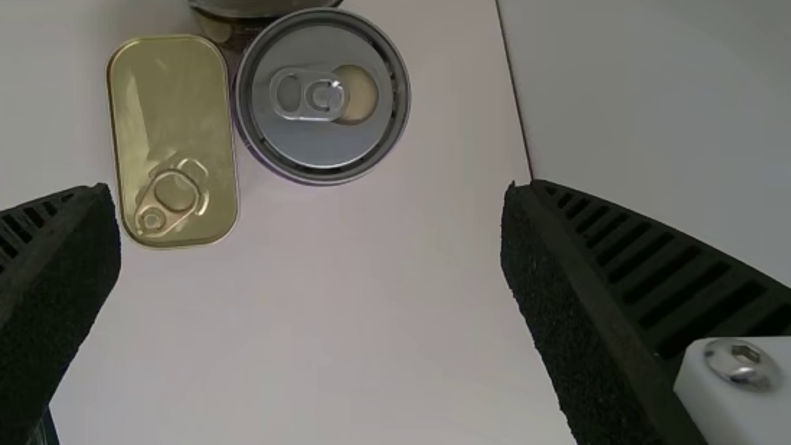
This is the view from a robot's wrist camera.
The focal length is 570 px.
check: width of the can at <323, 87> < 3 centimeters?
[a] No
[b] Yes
[a]

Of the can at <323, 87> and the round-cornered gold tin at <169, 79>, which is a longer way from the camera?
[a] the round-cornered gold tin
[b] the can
[a]

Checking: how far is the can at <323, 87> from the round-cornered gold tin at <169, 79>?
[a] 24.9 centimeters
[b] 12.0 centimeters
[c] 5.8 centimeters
[b]

